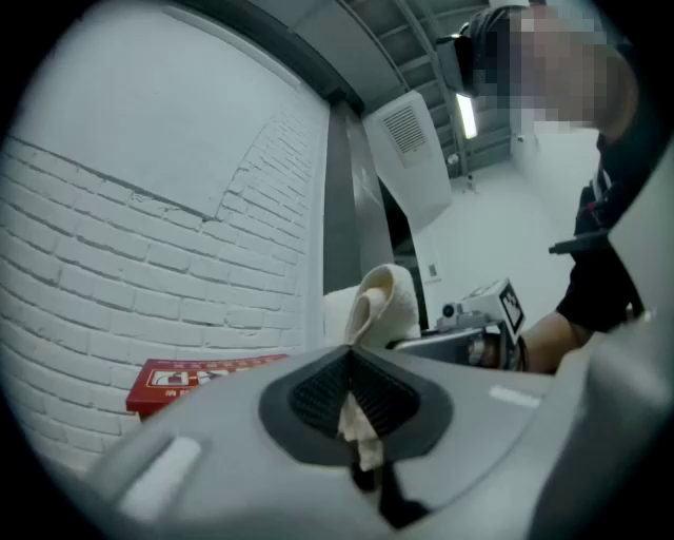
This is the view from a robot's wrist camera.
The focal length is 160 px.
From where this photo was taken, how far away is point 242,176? about 51.9 cm
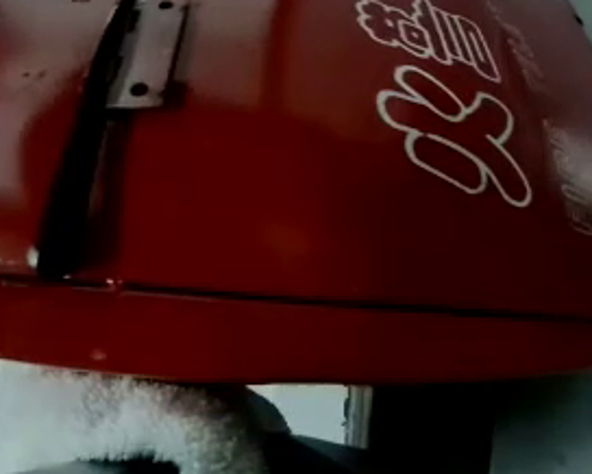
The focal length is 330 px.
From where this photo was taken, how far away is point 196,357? about 7.3 cm
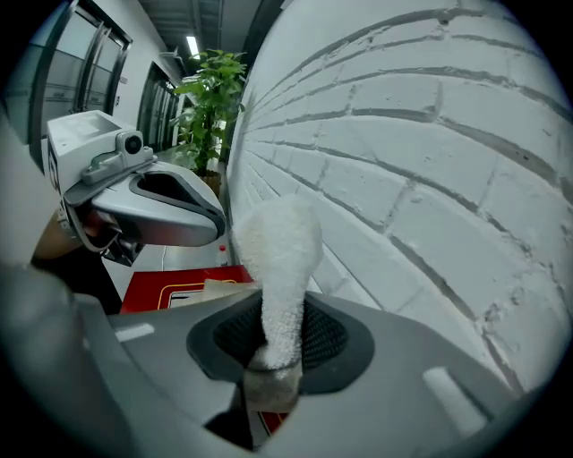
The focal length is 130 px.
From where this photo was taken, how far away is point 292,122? about 29.3 cm
